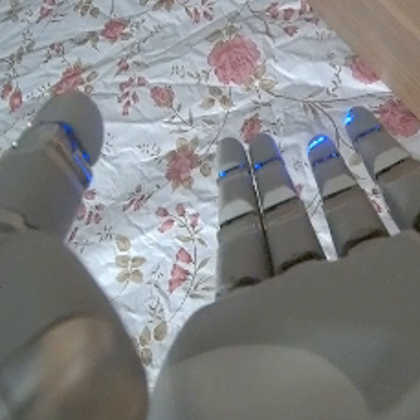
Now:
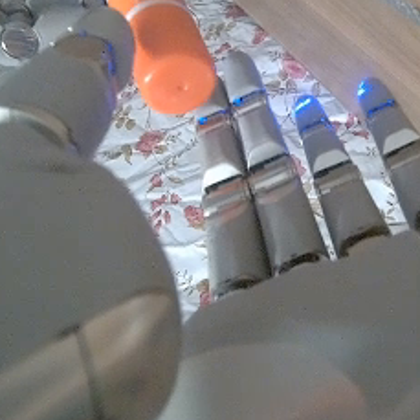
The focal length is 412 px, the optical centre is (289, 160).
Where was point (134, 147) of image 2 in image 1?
[100, 34]
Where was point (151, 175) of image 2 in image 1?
[118, 59]
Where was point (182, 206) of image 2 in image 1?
[149, 87]
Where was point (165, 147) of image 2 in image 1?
[130, 34]
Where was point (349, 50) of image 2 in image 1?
out of view
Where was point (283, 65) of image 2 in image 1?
out of view
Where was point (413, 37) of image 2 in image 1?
out of view
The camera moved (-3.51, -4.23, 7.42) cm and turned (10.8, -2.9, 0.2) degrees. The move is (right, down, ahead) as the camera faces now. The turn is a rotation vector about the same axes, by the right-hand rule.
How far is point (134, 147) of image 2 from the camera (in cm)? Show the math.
Match in image 1: (100, 34)
Lens distortion: small, but non-square pixels can throw off triangulation
Depth by eye ~ 69.6 cm
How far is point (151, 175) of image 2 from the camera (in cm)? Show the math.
Match in image 1: (118, 59)
Lens distortion: small, but non-square pixels can throw off triangulation
Depth by eye ~ 65.7 cm
